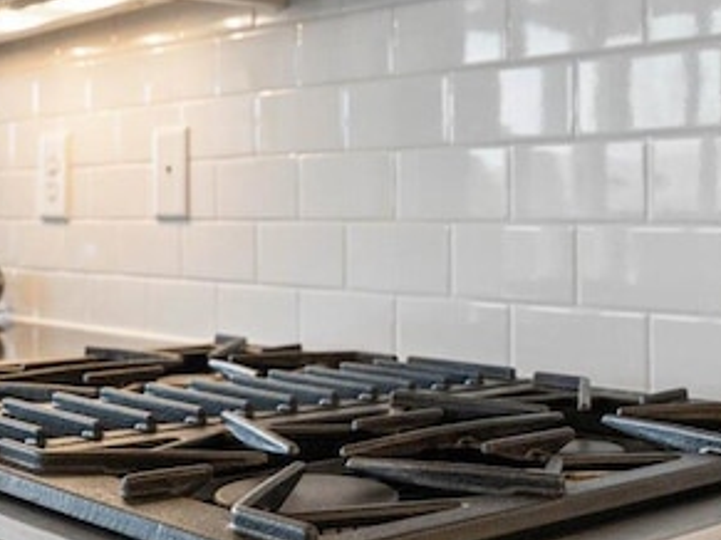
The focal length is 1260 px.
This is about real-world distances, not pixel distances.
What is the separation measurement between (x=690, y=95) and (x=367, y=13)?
448 millimetres

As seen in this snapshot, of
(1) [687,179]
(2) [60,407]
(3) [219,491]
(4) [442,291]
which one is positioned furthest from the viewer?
(4) [442,291]

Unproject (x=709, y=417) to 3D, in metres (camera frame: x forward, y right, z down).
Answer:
(0.98, 0.26, 0.11)

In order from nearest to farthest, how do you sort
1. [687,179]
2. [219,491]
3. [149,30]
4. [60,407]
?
[219,491] → [60,407] → [687,179] → [149,30]

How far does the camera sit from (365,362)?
1322mm

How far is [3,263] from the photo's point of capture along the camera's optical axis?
2208 millimetres

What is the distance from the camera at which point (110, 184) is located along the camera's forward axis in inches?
75.5

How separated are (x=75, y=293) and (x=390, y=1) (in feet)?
2.71

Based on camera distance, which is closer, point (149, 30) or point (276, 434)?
point (276, 434)

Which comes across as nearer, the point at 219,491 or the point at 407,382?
the point at 219,491

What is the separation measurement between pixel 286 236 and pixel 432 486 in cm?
92

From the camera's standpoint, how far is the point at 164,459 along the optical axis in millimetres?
782

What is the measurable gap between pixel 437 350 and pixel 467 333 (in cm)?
5

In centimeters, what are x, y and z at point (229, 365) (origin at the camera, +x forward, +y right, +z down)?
(122, -13, 9)

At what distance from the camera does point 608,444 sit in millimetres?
925

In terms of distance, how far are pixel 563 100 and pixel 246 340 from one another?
1.67 feet

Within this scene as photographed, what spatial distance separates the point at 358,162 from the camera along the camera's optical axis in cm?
152

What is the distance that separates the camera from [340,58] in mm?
1535

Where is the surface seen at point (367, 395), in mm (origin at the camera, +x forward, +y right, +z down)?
(1059, 5, 104)

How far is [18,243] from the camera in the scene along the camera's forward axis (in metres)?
2.16

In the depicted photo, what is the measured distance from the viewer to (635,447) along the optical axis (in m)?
0.91

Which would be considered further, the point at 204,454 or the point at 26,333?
the point at 26,333

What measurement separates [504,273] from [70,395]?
0.51m
